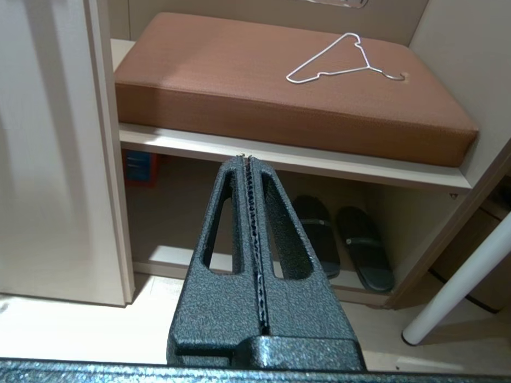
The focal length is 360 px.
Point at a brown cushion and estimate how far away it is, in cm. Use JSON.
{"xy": [253, 92], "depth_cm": 64.9}
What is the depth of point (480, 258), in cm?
66.0
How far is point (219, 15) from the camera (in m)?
0.976
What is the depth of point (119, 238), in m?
0.707
